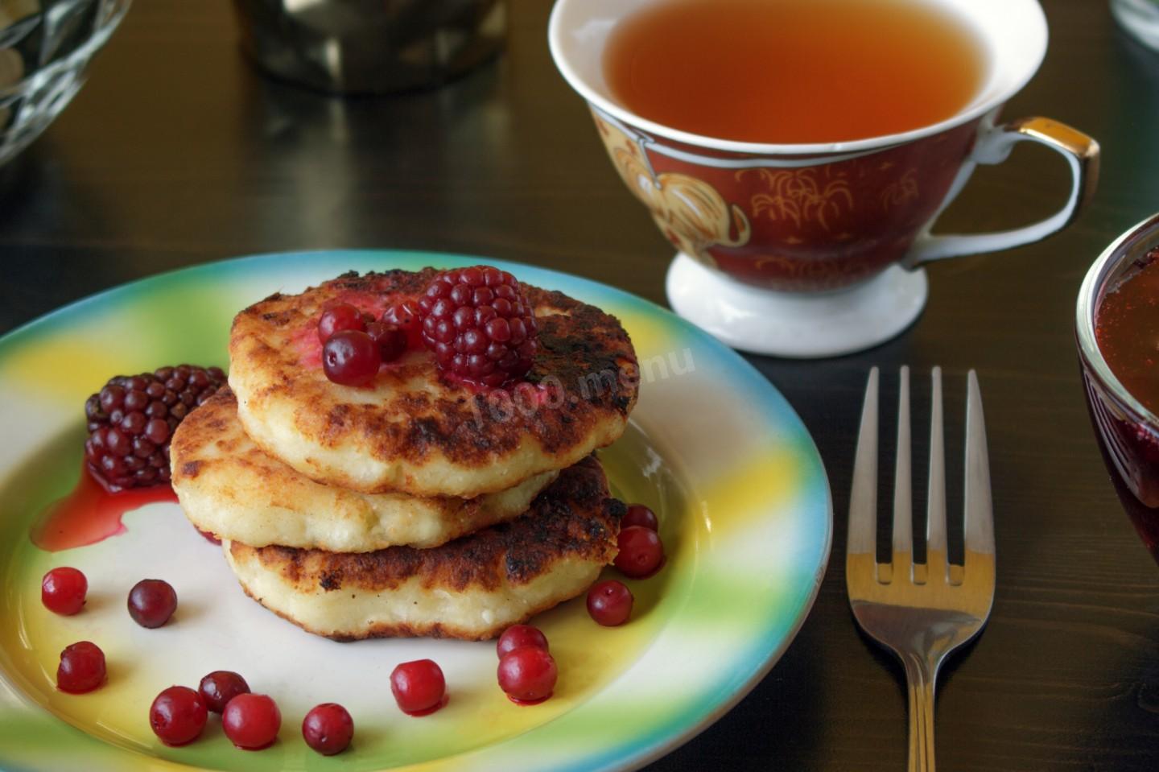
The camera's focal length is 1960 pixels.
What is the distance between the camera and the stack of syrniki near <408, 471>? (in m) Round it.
Roughly 0.31 m.
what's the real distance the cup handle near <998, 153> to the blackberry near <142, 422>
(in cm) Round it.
Roughly 17 cm.
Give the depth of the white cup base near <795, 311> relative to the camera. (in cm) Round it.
Roughly 40 cm.
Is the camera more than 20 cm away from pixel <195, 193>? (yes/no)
Yes.
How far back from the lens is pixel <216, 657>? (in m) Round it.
Roughly 0.32 m.
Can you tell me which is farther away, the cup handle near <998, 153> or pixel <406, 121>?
Pixel <406, 121>.
